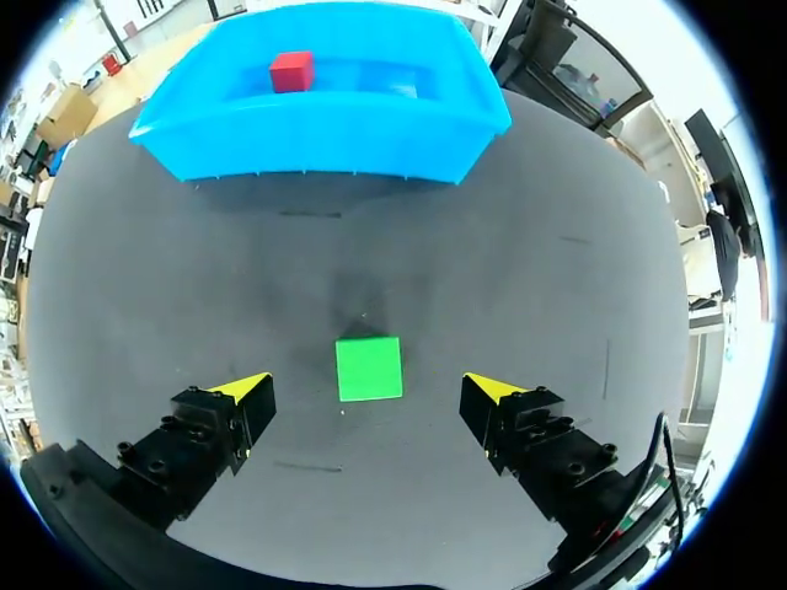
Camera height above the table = 14.7 centimetres
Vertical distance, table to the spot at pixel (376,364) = 2.9 centimetres
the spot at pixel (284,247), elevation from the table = 0.0 centimetres
